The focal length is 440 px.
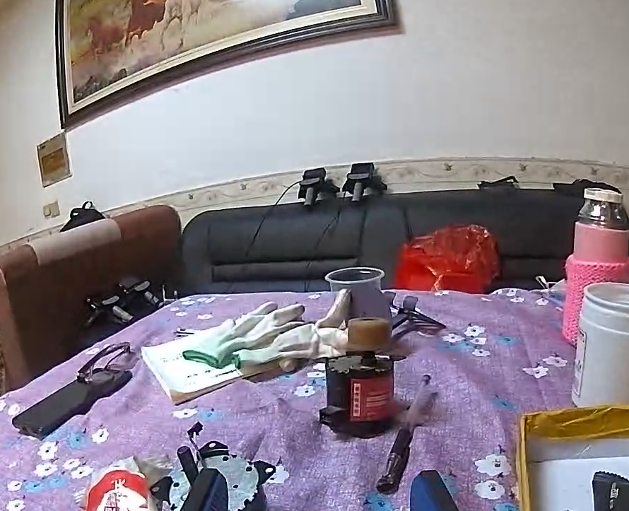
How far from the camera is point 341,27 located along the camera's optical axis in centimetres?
164.6

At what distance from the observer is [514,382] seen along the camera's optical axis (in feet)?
1.27

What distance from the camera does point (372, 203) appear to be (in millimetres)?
1604

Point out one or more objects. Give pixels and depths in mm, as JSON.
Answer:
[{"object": "white jar", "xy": [620, 344], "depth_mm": 278}, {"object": "phone", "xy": [62, 408], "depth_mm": 416}]

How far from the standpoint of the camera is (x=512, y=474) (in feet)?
0.84

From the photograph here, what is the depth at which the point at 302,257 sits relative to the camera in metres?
1.60

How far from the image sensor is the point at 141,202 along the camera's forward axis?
2142 millimetres

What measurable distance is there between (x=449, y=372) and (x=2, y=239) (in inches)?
128.85

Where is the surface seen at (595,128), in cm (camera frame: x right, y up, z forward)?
(107.1, 57.2, 140.3)

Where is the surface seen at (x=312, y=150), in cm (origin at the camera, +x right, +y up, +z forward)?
(-1.0, 44.6, 180.5)

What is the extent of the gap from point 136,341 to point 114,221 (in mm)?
1249

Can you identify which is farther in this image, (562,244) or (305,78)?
(305,78)

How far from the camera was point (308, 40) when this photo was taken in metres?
1.71

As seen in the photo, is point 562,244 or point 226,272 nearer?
point 562,244

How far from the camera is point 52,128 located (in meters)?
2.24

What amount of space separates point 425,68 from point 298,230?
2.716 feet

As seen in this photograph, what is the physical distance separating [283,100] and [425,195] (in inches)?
28.66

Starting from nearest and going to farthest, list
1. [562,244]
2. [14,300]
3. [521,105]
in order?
1. [14,300]
2. [562,244]
3. [521,105]
